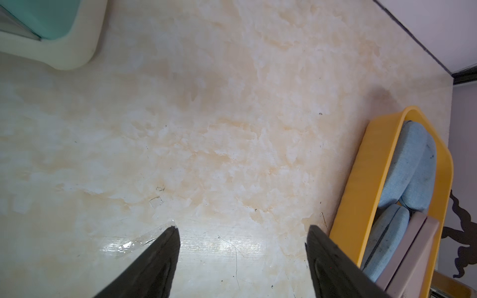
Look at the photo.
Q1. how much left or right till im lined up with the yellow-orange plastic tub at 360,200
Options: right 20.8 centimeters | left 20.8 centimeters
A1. right 20.8 centimeters

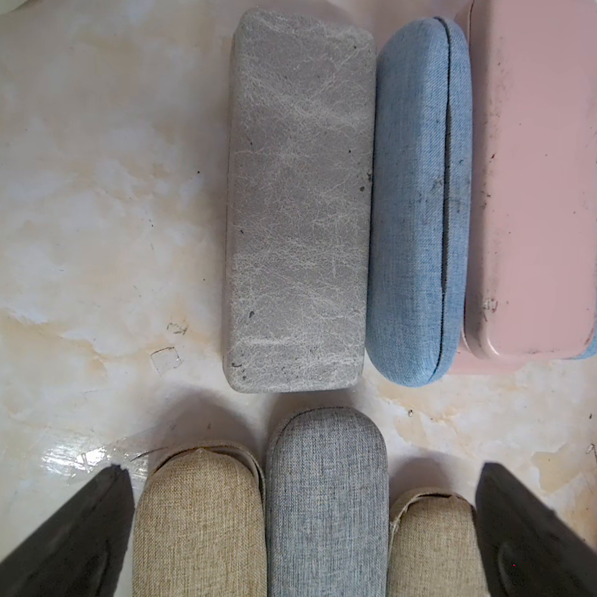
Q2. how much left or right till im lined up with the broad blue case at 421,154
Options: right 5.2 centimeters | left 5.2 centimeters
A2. right 5.2 centimeters

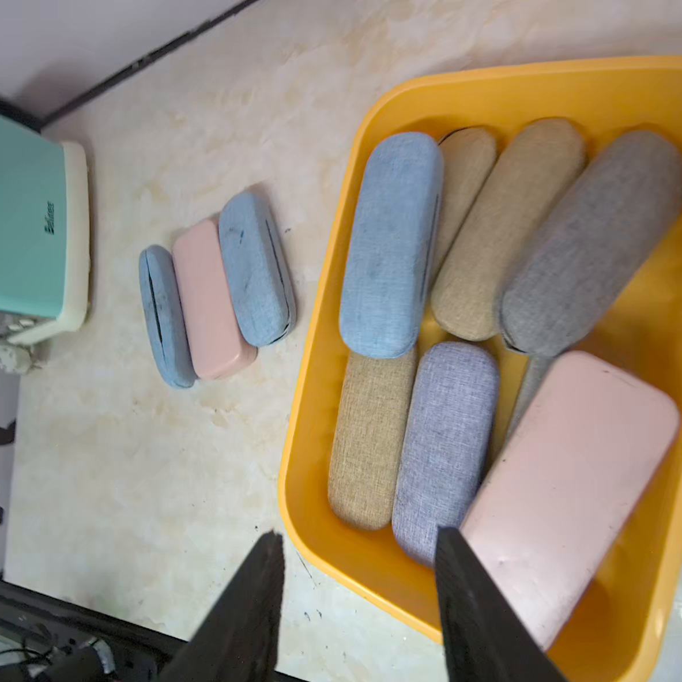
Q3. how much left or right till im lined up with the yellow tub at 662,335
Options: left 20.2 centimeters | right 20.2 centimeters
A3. right 20.2 centimeters

